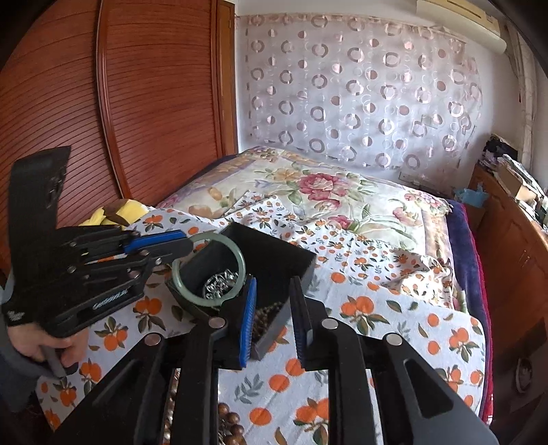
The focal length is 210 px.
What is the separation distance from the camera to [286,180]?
1106mm

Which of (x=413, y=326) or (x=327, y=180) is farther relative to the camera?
(x=327, y=180)

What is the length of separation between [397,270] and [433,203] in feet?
2.254

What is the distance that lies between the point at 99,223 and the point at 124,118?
48.8 centimetres

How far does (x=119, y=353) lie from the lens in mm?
179

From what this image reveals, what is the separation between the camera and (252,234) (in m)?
0.274

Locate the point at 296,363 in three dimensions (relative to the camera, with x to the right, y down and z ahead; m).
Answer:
(0.025, 0.140, 0.191)

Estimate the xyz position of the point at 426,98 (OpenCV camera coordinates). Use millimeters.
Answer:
(1291, -1109, 1143)

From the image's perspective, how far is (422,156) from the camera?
4.771 ft

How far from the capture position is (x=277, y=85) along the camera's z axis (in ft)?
5.550

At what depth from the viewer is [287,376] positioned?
180 mm

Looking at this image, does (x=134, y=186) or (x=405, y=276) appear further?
(x=134, y=186)

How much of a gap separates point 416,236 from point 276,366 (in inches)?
32.66

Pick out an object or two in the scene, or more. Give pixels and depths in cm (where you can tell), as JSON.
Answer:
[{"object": "black open box", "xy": [274, 260], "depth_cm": 27.0}, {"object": "wooden wardrobe", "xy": [103, 103]}, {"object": "yellow plush toy", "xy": [113, 216], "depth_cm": 50.2}, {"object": "silver chain", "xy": [221, 286]}, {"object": "pale green jade bangle", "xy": [206, 301]}, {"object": "brown bead necklace", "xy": [265, 317]}]

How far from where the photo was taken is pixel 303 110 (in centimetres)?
175.9

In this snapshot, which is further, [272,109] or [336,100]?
[272,109]

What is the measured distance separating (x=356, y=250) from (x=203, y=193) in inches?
25.94

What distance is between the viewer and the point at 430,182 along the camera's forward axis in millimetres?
1529
